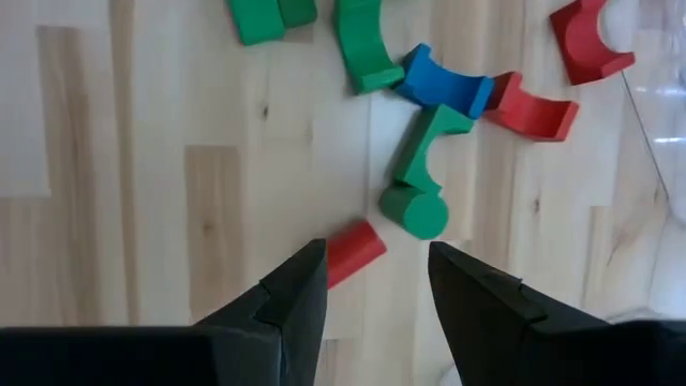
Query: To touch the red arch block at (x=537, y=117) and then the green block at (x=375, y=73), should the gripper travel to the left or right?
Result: Left
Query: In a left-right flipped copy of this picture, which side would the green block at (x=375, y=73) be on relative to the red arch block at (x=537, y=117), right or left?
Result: Right
